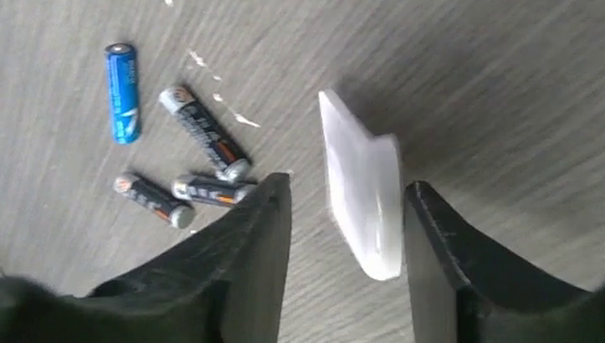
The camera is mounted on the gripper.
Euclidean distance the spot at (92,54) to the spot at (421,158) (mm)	160
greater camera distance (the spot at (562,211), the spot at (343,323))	spot at (343,323)
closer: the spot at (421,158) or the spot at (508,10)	spot at (508,10)
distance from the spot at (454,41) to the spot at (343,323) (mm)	120
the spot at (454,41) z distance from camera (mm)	131
